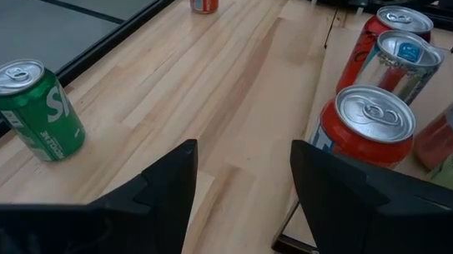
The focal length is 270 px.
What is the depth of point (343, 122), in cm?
18.8
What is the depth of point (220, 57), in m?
0.505
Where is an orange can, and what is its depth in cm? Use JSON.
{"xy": [364, 130], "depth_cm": 18.3}
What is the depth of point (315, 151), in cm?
9.3
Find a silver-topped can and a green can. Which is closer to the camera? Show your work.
Silver-topped can: at (405, 59), depth ≈ 21.8 cm
Green can: at (26, 96), depth ≈ 26.9 cm
Depths: 21.8 < 26.9
Closer: silver-topped can
